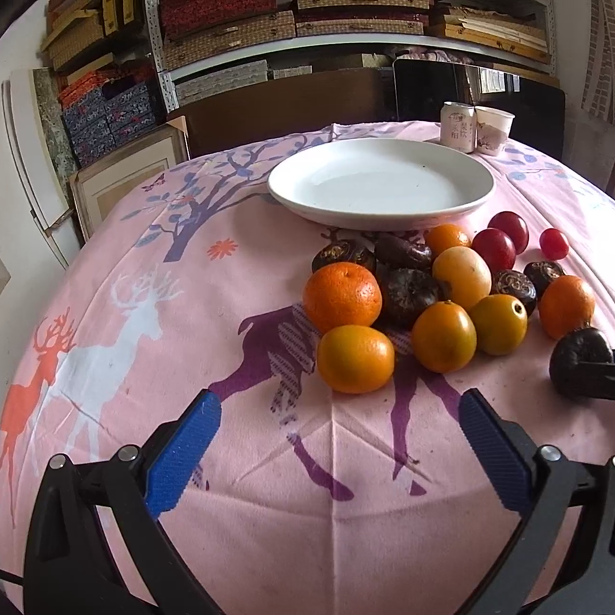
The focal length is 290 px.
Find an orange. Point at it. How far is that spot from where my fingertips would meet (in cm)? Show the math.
Where the fingertips would meet: at (338, 387), depth ≈ 13.1 cm
Orange: at (341, 295), depth ≈ 15.8 cm
Forward = object depth − fingertip depth = 15.8 − 13.1 = 2.7 cm
Right of the fingertips ≈ 0.2 cm
Down from the fingertips ≈ -4.3 cm
Total distance = √(forward² + right² + down²) = √(2.7² + 0.2² + (-4.3)²) = 5.1 cm
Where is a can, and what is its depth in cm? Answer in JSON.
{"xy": [457, 116], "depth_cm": 37.2}
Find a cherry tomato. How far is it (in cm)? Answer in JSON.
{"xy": [554, 244], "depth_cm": 20.6}
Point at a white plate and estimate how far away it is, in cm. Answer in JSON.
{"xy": [362, 184], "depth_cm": 32.0}
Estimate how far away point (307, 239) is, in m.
0.258
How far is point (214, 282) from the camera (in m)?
0.230
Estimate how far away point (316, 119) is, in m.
0.976
